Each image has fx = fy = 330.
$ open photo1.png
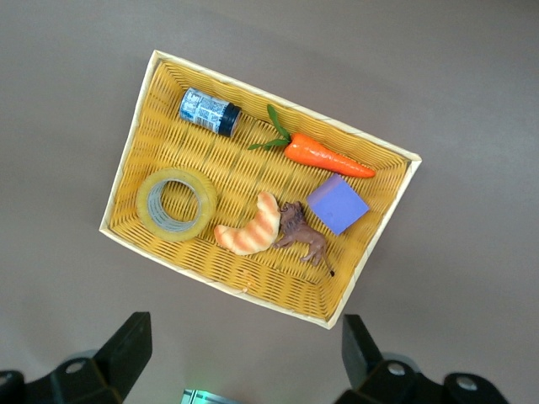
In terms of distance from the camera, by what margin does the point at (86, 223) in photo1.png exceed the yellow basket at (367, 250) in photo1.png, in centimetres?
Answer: 8.3
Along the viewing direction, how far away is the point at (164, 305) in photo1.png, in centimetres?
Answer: 58.0
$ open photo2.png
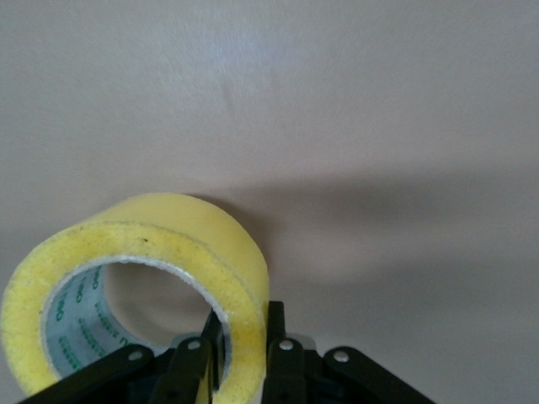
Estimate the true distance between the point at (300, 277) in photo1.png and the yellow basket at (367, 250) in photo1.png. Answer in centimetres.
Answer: 13.1
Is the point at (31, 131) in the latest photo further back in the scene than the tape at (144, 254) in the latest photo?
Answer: yes
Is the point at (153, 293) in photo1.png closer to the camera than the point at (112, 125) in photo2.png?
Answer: no
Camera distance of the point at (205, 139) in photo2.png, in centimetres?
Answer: 18.1
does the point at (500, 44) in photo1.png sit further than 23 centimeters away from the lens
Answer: yes
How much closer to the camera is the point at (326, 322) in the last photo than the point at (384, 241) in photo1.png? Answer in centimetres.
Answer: 33.0
